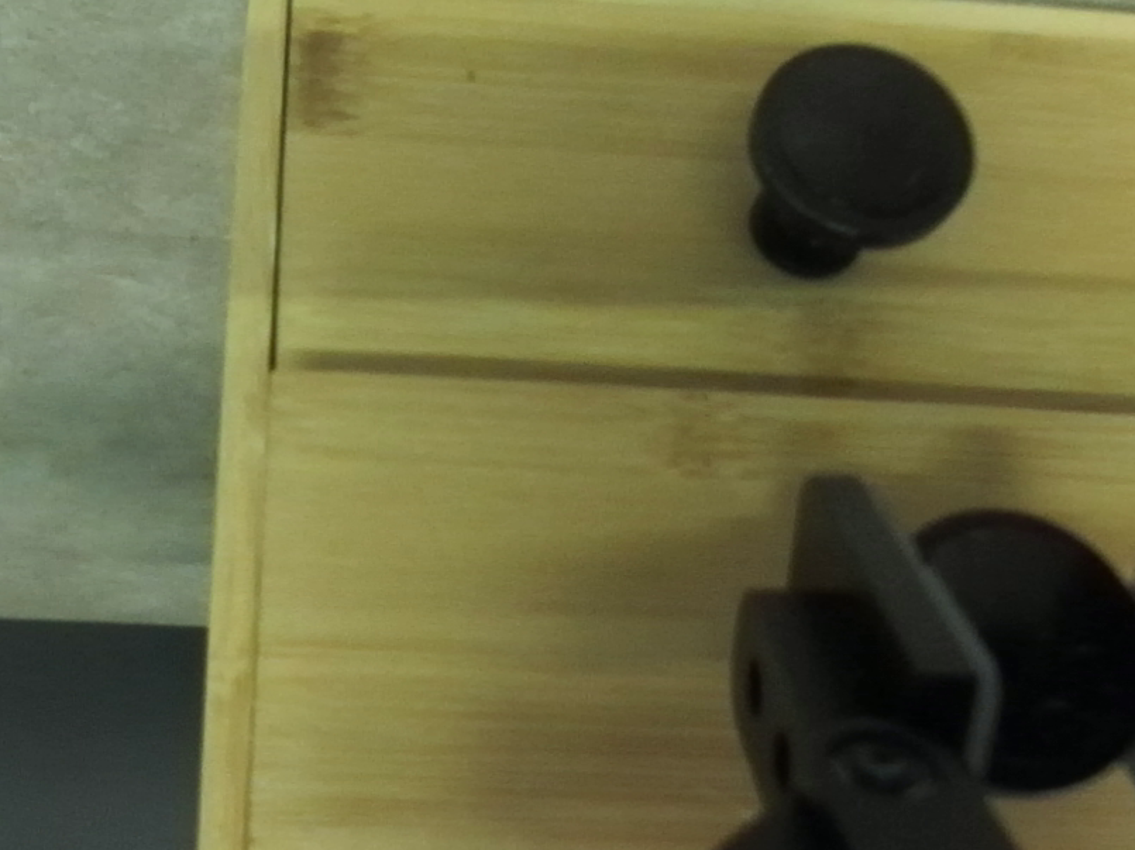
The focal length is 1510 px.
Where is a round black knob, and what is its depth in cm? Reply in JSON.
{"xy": [863, 130], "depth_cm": 20.4}
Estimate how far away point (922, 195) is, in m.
0.201
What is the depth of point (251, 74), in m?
0.223
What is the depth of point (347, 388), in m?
0.194
